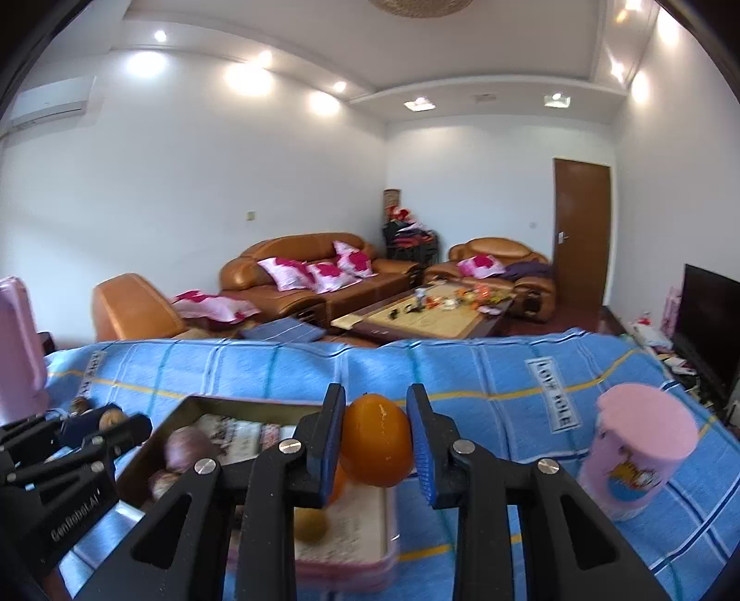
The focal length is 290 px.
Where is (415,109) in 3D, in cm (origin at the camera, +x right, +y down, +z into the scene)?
(62.5, -309.2, 334.1)

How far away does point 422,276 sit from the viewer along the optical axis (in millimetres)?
3573

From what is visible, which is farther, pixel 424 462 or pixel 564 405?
pixel 564 405

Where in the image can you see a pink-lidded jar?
[638,453]

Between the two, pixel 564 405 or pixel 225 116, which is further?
pixel 225 116

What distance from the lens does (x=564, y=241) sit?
319.2 cm

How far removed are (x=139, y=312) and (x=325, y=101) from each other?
11.275ft

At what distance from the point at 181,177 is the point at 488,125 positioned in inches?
157.59

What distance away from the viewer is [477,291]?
1881mm

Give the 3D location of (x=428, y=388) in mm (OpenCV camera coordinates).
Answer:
(54, 69, 271)

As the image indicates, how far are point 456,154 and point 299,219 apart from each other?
256.4 cm

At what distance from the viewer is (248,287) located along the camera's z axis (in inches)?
84.94

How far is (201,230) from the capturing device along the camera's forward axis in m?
2.037

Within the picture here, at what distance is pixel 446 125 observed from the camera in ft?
11.698

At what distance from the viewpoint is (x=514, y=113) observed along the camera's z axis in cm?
299.2

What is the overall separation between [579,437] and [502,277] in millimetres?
3099

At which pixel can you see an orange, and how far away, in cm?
(376, 446), 9.8 cm

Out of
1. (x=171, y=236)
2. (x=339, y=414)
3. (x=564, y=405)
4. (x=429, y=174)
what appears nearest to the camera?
(x=339, y=414)

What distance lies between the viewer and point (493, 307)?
5.710 ft
